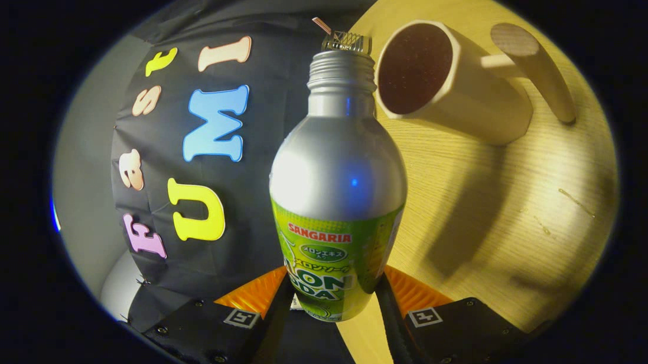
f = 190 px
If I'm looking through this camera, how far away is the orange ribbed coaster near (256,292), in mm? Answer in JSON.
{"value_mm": 95}

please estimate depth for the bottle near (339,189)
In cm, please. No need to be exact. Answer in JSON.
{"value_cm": 7}

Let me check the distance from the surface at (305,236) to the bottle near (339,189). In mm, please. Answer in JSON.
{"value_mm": 28}

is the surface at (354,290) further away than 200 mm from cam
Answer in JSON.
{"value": false}

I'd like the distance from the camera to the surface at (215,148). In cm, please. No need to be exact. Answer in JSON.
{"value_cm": 70}

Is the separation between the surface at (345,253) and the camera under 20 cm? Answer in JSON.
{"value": true}

